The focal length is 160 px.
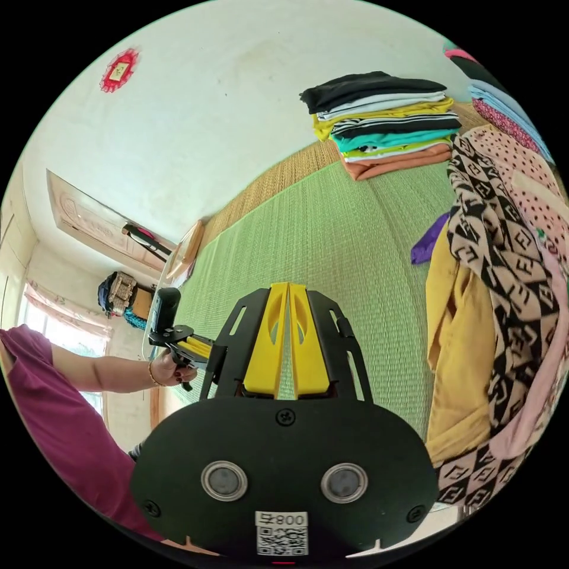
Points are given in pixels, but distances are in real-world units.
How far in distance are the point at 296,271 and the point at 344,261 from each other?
0.377ft

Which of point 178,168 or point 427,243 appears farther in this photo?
point 178,168

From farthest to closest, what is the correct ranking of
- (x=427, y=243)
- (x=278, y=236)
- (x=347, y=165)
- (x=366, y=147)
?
(x=278, y=236)
(x=347, y=165)
(x=366, y=147)
(x=427, y=243)

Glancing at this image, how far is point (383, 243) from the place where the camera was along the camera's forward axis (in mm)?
266

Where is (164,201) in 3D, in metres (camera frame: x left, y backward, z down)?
(0.838, -0.856, -0.589)

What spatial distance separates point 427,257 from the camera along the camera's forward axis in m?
0.199

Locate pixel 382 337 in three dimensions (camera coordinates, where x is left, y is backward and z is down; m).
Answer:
(-0.142, -0.218, 0.074)

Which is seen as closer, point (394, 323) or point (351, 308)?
point (394, 323)

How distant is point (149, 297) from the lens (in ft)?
6.753

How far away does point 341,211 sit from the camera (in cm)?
35.5

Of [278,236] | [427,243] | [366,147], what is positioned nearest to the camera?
[427,243]

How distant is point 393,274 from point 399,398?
0.627 feet

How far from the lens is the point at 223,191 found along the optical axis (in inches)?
33.30

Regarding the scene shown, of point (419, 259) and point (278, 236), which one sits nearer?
point (419, 259)

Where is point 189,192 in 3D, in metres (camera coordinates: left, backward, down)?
(0.601, -0.822, -0.593)

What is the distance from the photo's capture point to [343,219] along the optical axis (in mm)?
344

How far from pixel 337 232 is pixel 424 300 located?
22.2 cm

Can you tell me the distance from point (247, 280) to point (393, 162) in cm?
51.1

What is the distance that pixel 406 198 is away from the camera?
0.258 metres

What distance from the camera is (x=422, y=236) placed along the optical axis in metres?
0.211

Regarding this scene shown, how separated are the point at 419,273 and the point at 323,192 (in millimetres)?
337

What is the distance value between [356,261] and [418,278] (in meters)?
0.116

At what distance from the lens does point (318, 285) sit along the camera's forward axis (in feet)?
1.069
